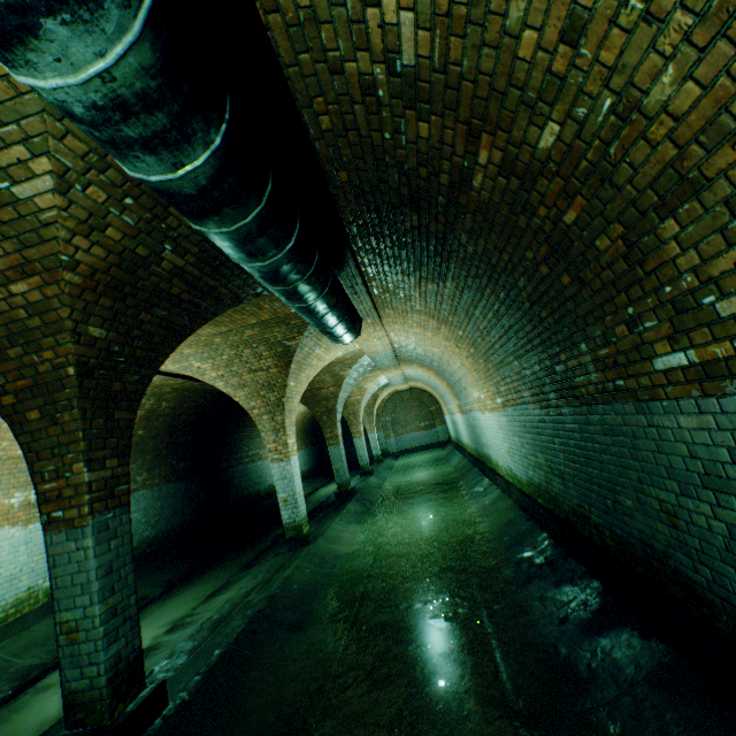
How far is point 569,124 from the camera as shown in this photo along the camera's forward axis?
6.46 ft

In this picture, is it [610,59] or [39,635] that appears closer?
[610,59]

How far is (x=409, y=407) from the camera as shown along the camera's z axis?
2784 centimetres

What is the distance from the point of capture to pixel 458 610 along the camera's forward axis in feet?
15.8

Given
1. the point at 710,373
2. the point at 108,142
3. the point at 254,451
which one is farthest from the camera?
the point at 254,451

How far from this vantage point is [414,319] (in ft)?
25.9

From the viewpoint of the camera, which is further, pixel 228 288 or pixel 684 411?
pixel 228 288

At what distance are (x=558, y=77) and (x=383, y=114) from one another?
121cm

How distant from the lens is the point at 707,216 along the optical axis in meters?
1.64

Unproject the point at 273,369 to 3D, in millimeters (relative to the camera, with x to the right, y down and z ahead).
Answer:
(-2000, 36, 7758)

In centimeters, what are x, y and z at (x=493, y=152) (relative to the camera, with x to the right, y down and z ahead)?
(86, -147, 251)

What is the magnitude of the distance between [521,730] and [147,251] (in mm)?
4900

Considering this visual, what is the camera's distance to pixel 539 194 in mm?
2545

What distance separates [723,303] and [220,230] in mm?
2654

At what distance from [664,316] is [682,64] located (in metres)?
1.23

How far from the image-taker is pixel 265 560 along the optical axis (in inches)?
334

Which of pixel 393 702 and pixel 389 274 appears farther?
pixel 389 274

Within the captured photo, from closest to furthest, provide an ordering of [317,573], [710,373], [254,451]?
[710,373], [317,573], [254,451]

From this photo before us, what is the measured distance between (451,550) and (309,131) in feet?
22.9

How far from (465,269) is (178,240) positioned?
10.2ft

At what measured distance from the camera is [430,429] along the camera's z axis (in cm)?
2741

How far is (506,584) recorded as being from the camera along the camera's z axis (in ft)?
15.9

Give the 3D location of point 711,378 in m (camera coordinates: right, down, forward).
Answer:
(1.81, 0.06, 1.94)
